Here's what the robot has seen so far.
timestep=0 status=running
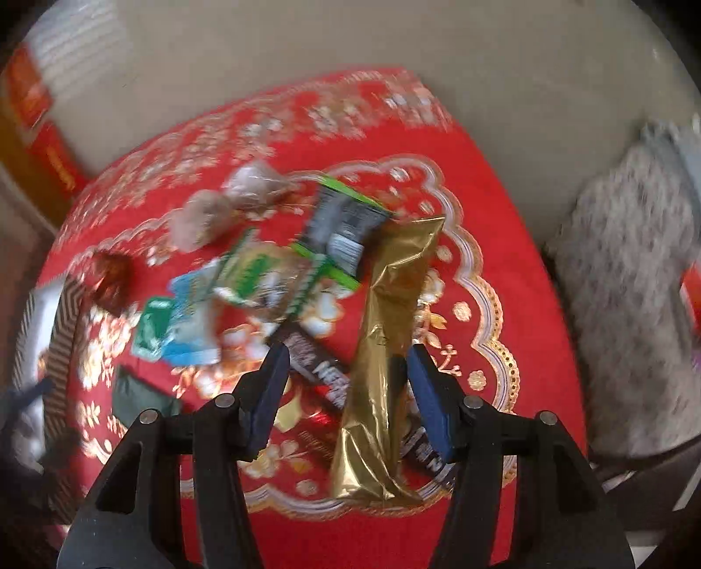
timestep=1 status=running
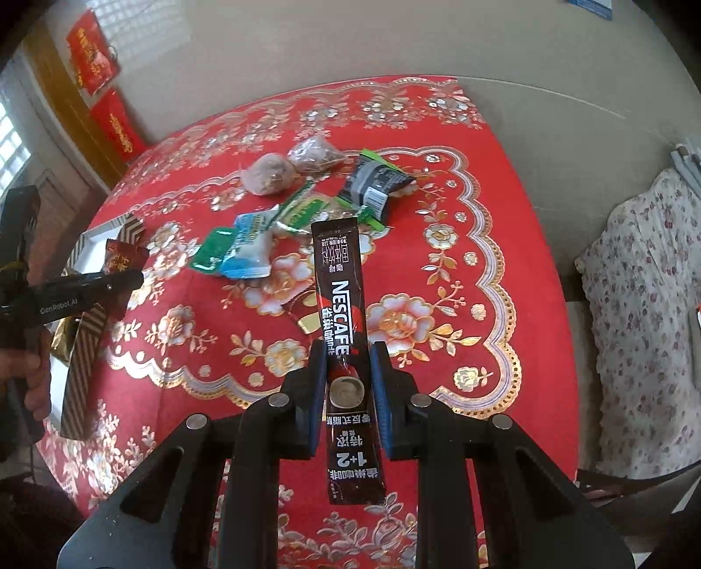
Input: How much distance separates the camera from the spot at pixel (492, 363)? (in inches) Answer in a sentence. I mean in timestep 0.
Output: The camera is separated from the spot at pixel (492, 363) by 5.5 in.
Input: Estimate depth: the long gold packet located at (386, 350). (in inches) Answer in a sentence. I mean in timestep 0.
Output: The long gold packet located at (386, 350) is at a depth of 4.7 in.
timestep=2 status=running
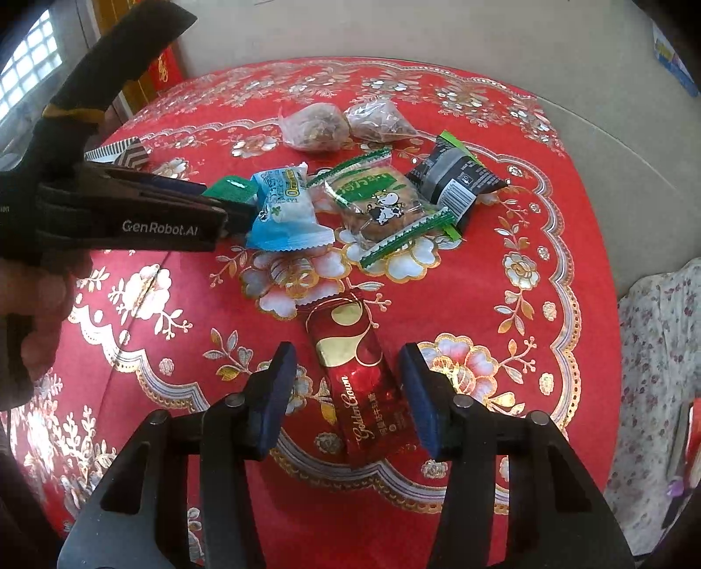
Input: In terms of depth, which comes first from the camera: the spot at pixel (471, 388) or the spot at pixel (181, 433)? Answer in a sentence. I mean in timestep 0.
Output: The nearer to the camera, of the spot at pixel (471, 388) and the spot at pixel (181, 433), is the spot at pixel (181, 433).
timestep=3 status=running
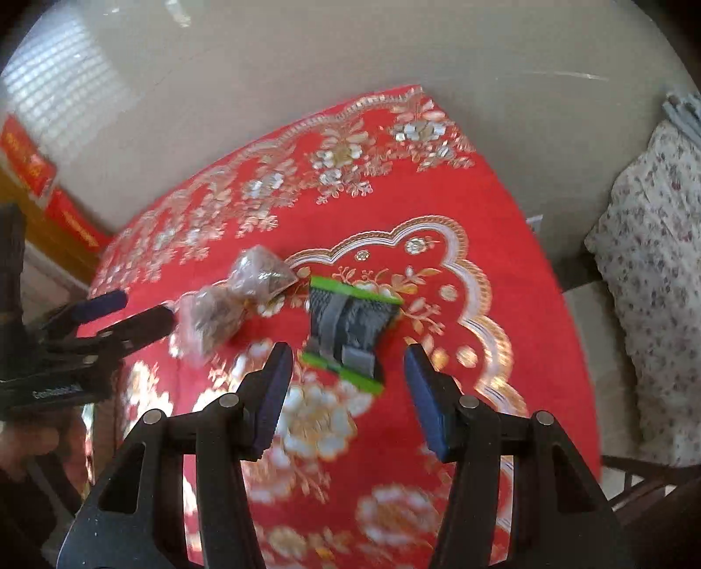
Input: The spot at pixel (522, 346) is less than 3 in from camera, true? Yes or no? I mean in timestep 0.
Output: No
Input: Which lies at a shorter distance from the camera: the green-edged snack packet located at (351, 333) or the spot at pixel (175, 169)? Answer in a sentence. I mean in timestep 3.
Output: The green-edged snack packet located at (351, 333) and the spot at pixel (175, 169) differ in depth, and the closer of them is the green-edged snack packet located at (351, 333).
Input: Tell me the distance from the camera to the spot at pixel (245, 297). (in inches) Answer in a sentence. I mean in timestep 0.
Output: Looking through the camera, the spot at pixel (245, 297) is about 6.2 in away.
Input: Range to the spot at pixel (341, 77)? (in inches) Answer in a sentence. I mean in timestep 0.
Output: Looking through the camera, the spot at pixel (341, 77) is about 14.0 in away.
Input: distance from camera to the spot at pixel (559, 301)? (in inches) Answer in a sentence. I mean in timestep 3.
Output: The range from the camera to the spot at pixel (559, 301) is 5.6 in.
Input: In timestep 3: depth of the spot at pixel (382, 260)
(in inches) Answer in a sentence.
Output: The distance between the lens and the spot at pixel (382, 260) is 8.1 in.
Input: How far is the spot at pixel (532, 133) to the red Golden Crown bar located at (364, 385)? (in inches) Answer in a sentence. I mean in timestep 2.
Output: The red Golden Crown bar located at (364, 385) lies at a distance from the spot at pixel (532, 133) of about 13.3 in.
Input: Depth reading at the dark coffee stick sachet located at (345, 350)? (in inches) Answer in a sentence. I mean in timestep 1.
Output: The estimated depth of the dark coffee stick sachet located at (345, 350) from the camera is 4.7 in.
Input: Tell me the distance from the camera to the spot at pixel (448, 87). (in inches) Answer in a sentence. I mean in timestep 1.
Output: From the lens, the spot at pixel (448, 87) is about 14.3 in away.
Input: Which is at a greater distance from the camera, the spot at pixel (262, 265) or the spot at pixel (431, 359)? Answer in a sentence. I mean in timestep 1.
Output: Between the spot at pixel (262, 265) and the spot at pixel (431, 359), the one lying at greater depth is the spot at pixel (262, 265).
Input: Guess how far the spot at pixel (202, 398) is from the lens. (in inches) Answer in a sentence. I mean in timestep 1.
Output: The distance between the lens and the spot at pixel (202, 398) is 7.1 in.
